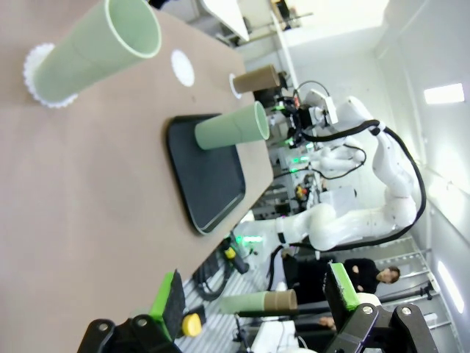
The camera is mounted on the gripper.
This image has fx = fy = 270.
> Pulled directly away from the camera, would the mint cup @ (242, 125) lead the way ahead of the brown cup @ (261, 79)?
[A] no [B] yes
A
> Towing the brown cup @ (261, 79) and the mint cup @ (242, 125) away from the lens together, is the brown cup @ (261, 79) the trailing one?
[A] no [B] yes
A
